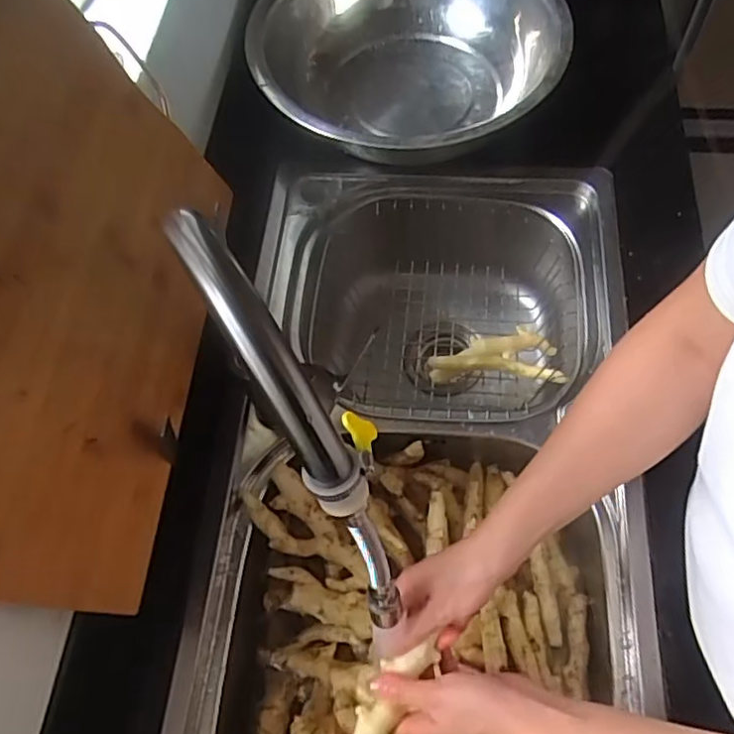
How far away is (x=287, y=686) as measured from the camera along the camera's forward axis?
2.010ft

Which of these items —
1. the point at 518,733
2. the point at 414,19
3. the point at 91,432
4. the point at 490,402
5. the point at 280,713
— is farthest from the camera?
the point at 414,19

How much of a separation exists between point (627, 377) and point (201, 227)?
0.950ft

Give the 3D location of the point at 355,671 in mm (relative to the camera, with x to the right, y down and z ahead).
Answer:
(-8, 271, 582)

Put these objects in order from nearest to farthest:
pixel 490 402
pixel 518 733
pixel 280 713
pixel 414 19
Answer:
pixel 518 733 → pixel 280 713 → pixel 490 402 → pixel 414 19

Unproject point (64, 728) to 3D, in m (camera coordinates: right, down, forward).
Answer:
(-0.262, 0.316, 0.597)

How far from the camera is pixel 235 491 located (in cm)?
64.6

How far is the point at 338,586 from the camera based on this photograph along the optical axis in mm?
636

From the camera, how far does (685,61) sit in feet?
5.018

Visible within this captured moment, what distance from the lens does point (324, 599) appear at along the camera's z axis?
2.039 feet

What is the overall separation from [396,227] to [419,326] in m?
0.133

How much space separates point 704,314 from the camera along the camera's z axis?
1.292 feet

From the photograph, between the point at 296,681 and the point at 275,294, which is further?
the point at 275,294

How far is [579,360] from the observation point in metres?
0.665

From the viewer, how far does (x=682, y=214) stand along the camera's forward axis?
721 millimetres

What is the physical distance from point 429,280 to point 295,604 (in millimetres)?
463

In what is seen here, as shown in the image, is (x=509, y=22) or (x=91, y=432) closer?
(x=91, y=432)

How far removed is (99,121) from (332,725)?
1.744 feet

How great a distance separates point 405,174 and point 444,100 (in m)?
0.138

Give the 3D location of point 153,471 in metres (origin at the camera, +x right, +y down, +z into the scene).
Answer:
(-0.165, 0.081, 0.520)

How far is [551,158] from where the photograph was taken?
1.092m

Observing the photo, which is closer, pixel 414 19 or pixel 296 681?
pixel 296 681

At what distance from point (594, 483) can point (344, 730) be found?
310 millimetres
